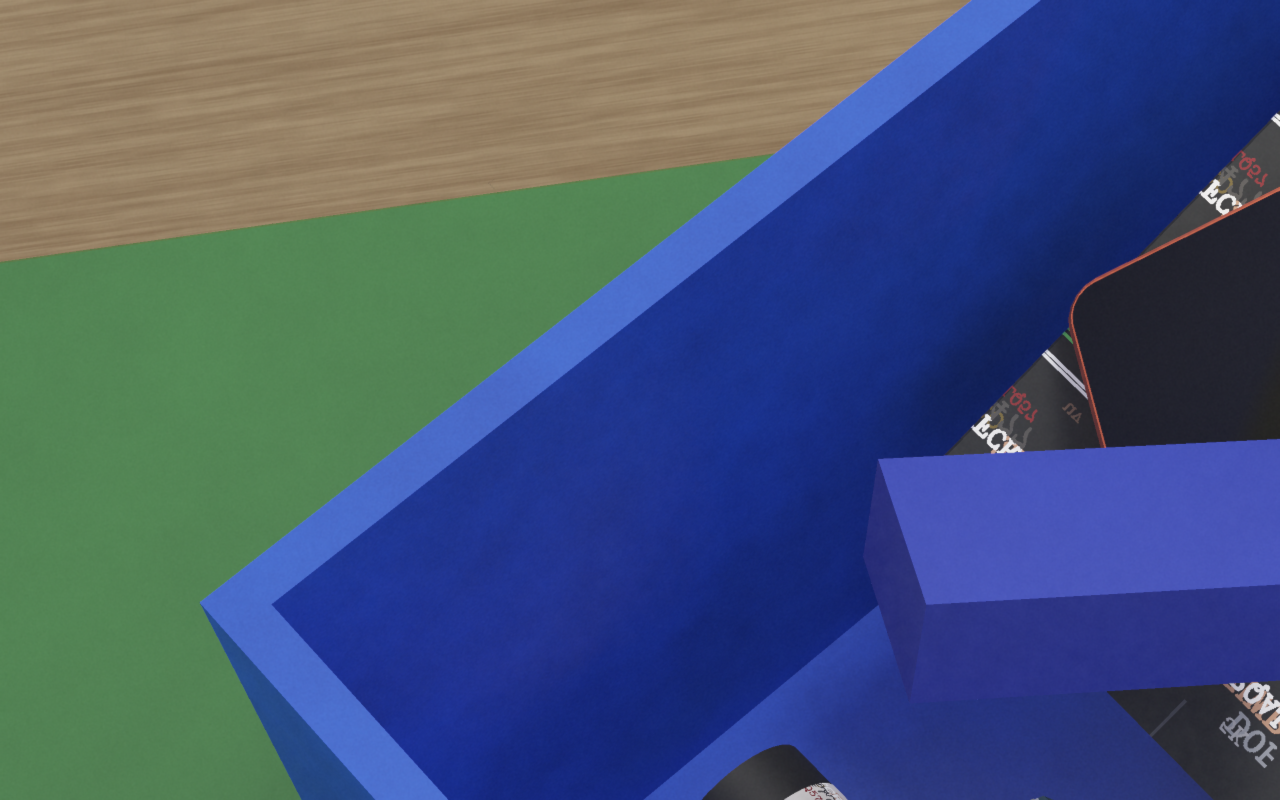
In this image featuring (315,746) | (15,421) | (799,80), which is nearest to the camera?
(315,746)

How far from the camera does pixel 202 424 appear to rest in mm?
1020

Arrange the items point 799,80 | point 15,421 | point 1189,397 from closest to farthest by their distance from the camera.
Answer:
point 1189,397 < point 15,421 < point 799,80

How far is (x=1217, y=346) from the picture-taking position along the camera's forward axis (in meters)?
0.819

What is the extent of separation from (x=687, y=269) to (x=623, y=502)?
0.074 metres

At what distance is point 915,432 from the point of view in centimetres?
90.0

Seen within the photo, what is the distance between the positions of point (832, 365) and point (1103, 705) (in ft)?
0.504

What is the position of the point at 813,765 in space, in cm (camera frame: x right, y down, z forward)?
(4.5, 9.6, 90.6)

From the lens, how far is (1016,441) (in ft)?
2.803

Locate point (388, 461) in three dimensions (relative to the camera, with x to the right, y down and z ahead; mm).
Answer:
(-54, 13, 750)

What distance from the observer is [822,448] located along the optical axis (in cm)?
86.9

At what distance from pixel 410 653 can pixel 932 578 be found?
126 millimetres

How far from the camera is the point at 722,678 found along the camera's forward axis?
92.1cm

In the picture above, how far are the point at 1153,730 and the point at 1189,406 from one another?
79mm

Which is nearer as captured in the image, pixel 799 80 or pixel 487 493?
pixel 487 493

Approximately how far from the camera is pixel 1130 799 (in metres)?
0.922

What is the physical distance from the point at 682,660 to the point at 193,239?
24.5 centimetres

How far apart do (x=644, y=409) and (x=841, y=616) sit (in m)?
0.175

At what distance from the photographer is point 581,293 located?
1.027m

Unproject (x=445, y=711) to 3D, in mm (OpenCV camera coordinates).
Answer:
(-46, 74, 824)

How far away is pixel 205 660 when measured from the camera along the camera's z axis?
0.981m

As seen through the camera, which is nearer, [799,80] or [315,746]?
[315,746]

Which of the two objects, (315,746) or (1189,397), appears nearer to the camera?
(315,746)
